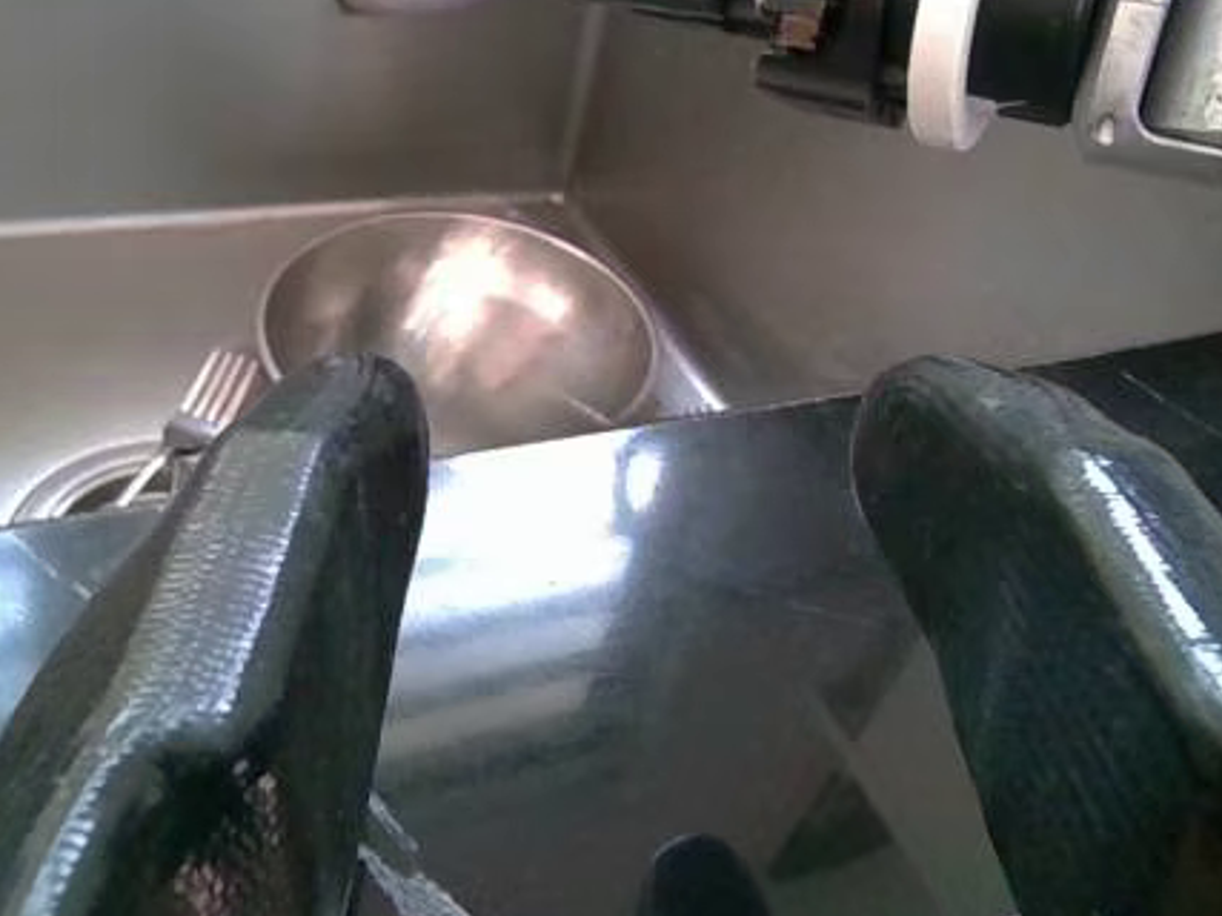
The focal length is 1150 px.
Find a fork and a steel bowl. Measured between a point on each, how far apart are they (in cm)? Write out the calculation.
Fork: at (224, 385), depth: about 48.5 cm
Steel bowl: at (522, 342), depth: about 54.9 cm
Difference in the image plane: about 12.4 cm
Depth difference = 54.9 - 48.5 = 6.4 cm
Total distance = sqrt(difference in the image plane^2 + depth difference^2) = sqrt(12.4^2 + 6.4^2) = 14.0 cm
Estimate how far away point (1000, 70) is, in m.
0.237
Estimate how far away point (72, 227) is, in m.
0.546
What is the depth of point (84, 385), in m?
0.474
